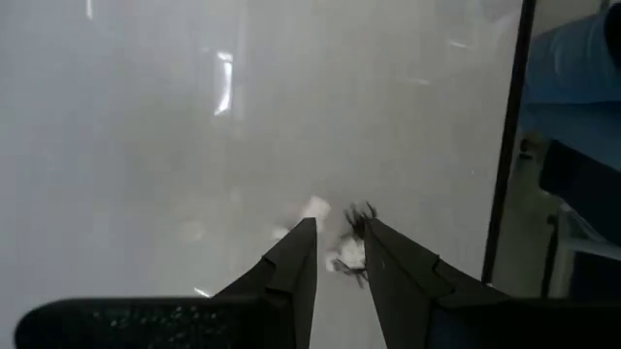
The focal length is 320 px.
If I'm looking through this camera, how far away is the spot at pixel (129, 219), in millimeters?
Roughly 167 mm from the viewpoint.
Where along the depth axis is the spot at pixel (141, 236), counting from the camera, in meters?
I'd say 0.170 m.
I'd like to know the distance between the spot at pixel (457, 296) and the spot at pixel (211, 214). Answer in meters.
Looks like 0.152 m.
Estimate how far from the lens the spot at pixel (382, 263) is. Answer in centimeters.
Around 8.5 cm.
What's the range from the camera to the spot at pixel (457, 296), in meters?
I'd say 0.058 m.
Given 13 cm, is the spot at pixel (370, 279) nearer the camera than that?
yes
